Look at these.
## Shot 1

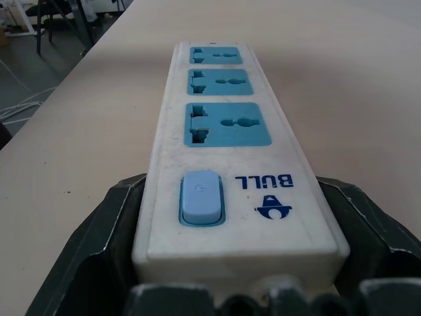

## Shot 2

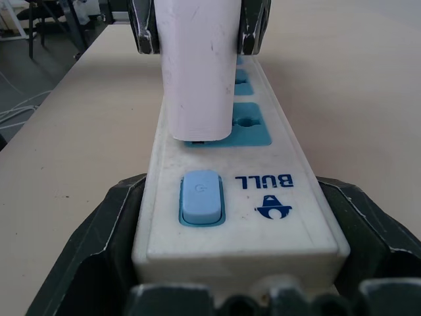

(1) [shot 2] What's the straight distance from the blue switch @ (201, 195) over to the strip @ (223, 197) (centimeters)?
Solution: 0.7 cm
